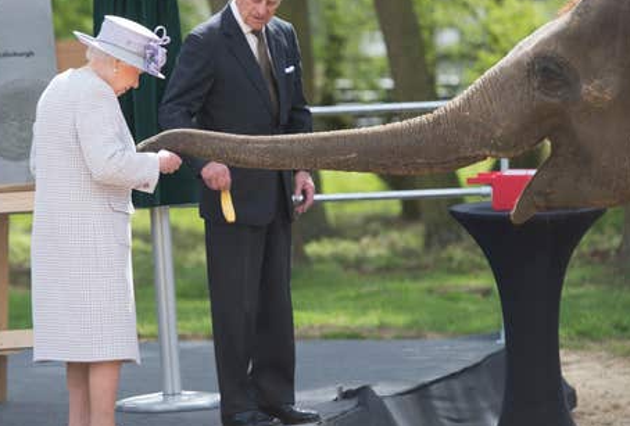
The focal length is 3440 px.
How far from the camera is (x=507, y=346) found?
1661 cm

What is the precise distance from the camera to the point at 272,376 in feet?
52.8

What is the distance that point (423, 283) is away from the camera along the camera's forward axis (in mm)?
32309

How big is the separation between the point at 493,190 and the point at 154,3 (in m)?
2.72

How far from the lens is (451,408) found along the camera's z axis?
59.4ft

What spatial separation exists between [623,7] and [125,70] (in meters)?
2.91

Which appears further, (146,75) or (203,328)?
(203,328)

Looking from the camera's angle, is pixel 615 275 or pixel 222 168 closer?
pixel 222 168

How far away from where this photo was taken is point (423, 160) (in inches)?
472

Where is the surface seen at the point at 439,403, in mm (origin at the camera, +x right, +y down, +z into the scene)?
(647, 990, 17891)

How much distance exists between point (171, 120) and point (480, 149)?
336 cm

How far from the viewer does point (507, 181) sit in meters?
15.9

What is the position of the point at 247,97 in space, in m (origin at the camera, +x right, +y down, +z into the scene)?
(-0.31, -0.53, 15.81)

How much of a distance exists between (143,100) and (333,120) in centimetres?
3030

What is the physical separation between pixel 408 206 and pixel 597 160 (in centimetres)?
3320

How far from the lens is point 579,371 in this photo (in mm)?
23197

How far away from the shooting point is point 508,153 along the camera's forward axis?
480 inches

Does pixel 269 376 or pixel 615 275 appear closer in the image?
pixel 269 376

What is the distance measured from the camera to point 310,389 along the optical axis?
18332 mm

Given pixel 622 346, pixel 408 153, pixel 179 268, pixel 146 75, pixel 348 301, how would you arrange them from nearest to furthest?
pixel 408 153
pixel 146 75
pixel 622 346
pixel 348 301
pixel 179 268

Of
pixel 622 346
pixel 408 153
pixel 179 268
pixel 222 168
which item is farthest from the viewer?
pixel 179 268

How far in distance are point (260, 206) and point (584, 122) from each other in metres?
3.88

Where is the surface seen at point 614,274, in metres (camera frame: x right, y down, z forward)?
(2.67, 0.55, 30.72)
